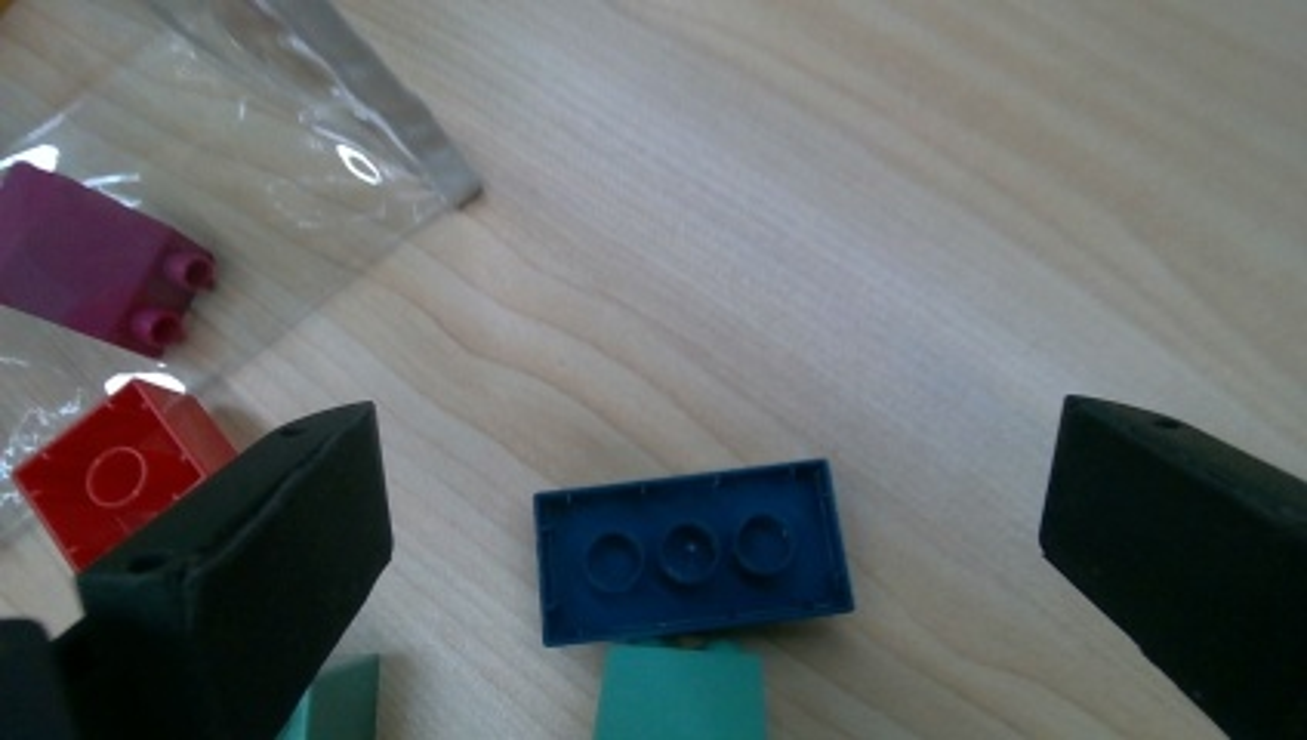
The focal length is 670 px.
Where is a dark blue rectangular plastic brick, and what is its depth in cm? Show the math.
Location: (695, 553)
Edges: (542, 572), (838, 536)
Span in the image = √((838 - 542)² + (572 - 536)²) = 298 px
Actual span ≈ 6.3 cm
Depth = focal length × actual span / span in the image = 670 × 6.3 / 298 = 14.2 cm
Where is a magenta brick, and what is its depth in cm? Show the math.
Location: (106, 272)
Edges: (73, 329), (118, 205)
Span in the image = √((118 - 73)² + (329 - 205)²) = 132 px
Actual span ≈ 3.1 cm
Depth = focal length × actual span / span in the image = 670 × 3.1 / 132 = 15.7 cm
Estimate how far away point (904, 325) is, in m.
0.165
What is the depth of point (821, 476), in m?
0.142
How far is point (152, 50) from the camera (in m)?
0.199
